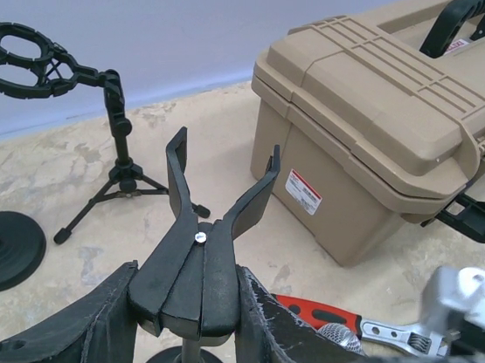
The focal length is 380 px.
**Question:** Tapping the handle @ (435, 47) on its right edge sends it which way, away from the centre or toward the centre of the image?
[A] away from the centre
[B] toward the centre
**Answer:** [B] toward the centre

**Question:** Suppose the handle @ (435, 47) gets flicked horizontally so it leaves the picture as soon as possible. Does it go left or right?
[A] right
[B] left
**Answer:** [A] right

